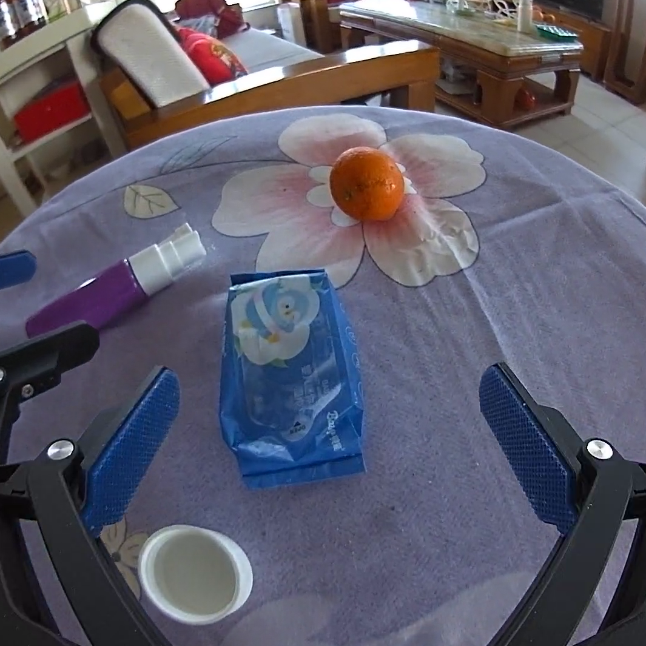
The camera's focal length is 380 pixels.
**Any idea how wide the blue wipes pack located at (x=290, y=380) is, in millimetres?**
Looks like 50 millimetres.

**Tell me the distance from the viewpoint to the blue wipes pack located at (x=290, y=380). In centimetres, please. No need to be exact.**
Approximately 13 centimetres.

